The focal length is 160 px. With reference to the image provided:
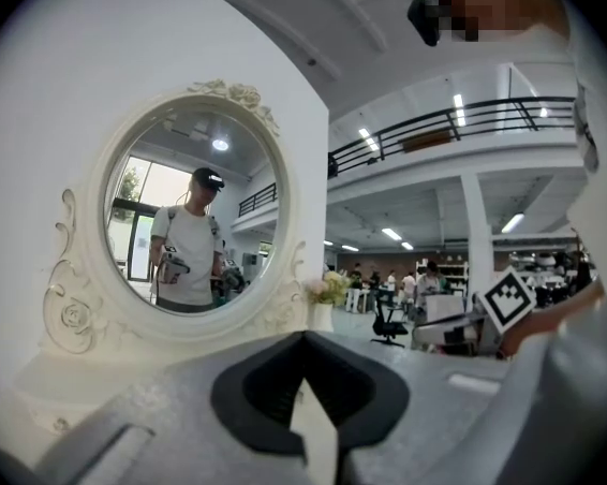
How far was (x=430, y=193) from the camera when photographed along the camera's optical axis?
2865mm

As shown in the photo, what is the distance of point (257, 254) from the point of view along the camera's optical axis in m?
0.49

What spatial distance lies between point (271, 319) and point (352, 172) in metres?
3.07

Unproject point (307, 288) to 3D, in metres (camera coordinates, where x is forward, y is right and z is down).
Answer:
(0.599, 0.015, 0.174)

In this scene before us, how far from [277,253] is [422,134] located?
11.850 feet

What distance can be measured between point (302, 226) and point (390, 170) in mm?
2574

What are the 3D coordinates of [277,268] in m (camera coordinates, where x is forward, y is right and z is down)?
(0.500, -0.083, 0.083)

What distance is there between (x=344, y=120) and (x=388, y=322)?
16.527 ft

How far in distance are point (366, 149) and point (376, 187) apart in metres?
1.16

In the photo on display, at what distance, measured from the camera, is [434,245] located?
18.142 feet

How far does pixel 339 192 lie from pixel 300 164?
270.1cm

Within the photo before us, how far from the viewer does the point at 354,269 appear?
543.9cm

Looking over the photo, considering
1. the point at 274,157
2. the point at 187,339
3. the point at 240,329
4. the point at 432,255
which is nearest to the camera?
the point at 187,339

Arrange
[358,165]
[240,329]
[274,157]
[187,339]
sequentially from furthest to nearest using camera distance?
[358,165] → [274,157] → [240,329] → [187,339]

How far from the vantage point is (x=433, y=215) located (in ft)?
12.50

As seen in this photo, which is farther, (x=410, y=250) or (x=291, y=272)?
(x=410, y=250)

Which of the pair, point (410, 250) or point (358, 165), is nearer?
point (358, 165)

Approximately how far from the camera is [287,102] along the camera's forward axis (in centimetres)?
59.8

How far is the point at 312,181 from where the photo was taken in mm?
704

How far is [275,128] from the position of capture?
52.8cm

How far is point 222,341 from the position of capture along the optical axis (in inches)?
14.42

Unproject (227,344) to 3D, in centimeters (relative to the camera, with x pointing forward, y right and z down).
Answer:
(37.5, -21.0, 28.6)

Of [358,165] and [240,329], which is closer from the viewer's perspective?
[240,329]
